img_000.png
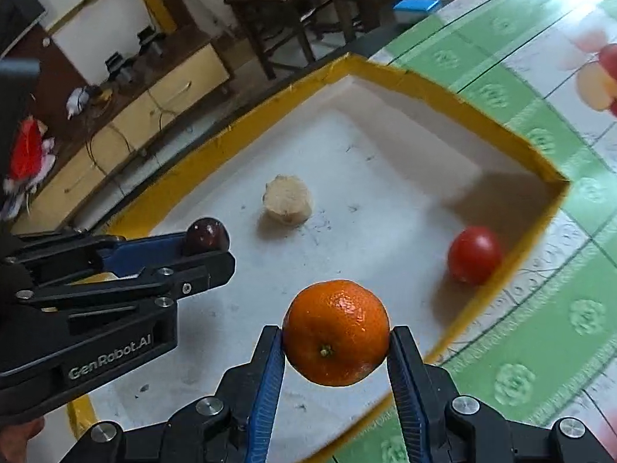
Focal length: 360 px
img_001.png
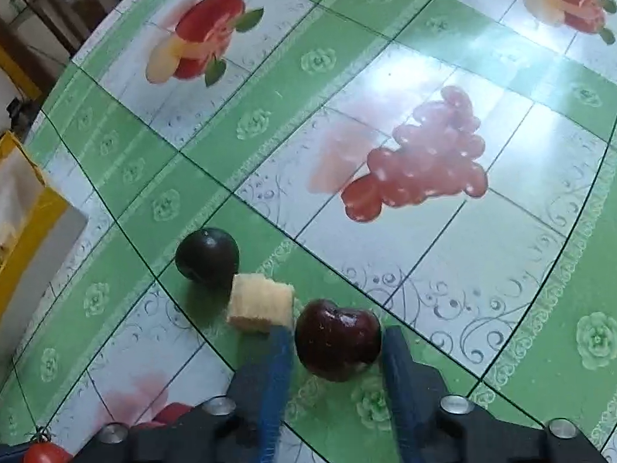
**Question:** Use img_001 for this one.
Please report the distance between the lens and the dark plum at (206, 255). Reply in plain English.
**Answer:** Its depth is about 14.3 cm.

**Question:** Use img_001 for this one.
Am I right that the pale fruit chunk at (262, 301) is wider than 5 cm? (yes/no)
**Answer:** No

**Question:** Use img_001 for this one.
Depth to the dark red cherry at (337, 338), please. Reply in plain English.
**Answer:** It's 11.3 cm away.

